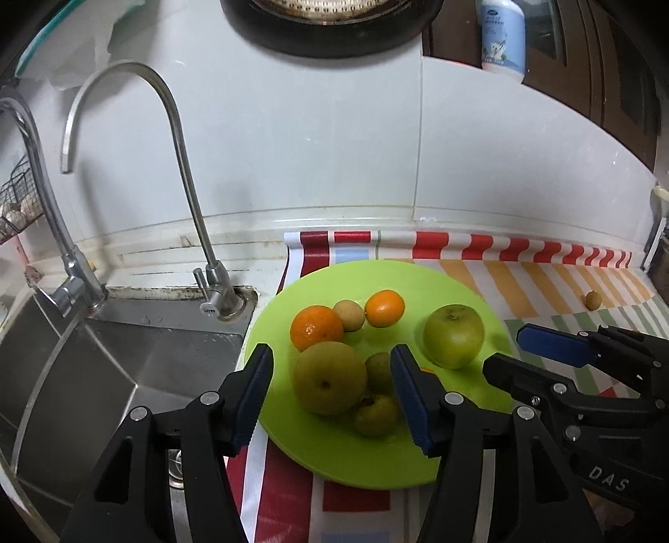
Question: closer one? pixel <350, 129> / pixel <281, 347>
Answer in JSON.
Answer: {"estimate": "pixel <281, 347>"}

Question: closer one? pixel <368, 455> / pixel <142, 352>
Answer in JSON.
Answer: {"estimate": "pixel <368, 455>"}

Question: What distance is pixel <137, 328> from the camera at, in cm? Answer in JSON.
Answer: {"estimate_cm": 26.3}

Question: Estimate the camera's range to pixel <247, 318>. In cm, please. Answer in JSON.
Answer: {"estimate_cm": 27.1}

